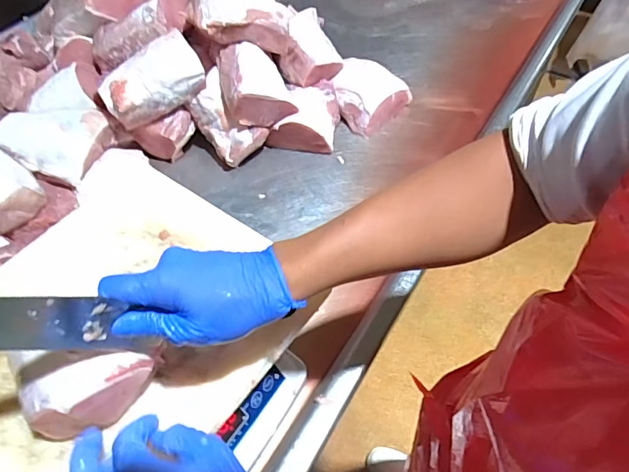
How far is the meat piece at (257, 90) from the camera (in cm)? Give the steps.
Opposite edges: (228, 45), (271, 127)
True span ≈ 16.2 cm
Apparent span = sqrt((271 - 228)^2 + (127 - 45)^2) = 93 px
Focal length ≈ 460 px
Distance = focal length * true span / apparent span = 460 * 16.2 / 93 = 80.1 cm
